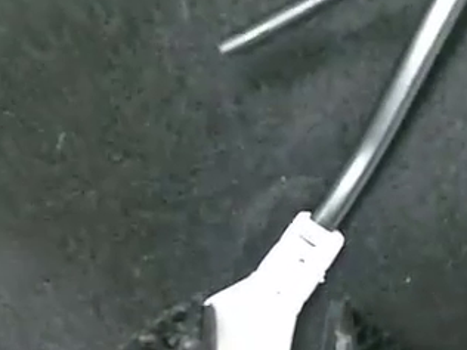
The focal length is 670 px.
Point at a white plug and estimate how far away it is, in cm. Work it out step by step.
Pixel: (254, 312)
Edges: (218, 292), (294, 324)
Size in pixels = √((294 − 218)² + (324 − 292)²) = 82 px
Real size ≈ 1.5 cm
Depth = focal length × real size ÷ size in pixels = 670 × 1.5 ÷ 82 = 12.3 cm
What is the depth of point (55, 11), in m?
0.106
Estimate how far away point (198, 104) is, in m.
0.111
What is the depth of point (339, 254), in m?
0.120
